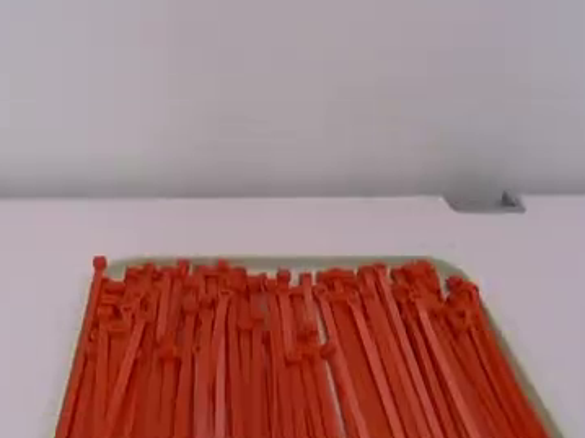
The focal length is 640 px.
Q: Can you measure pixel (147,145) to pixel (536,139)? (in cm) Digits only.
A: 35.4
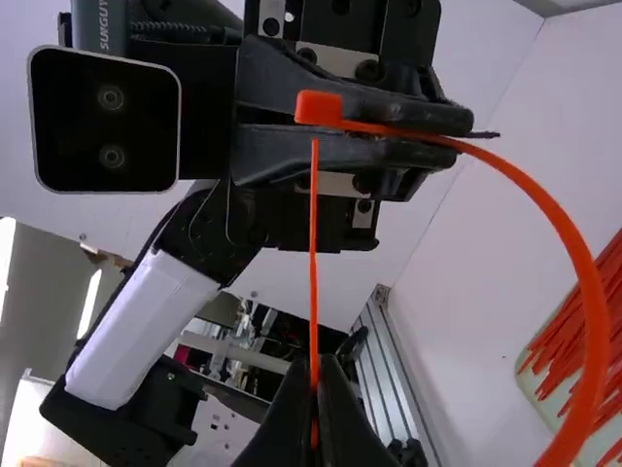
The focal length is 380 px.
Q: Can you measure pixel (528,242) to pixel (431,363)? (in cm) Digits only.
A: 26.1
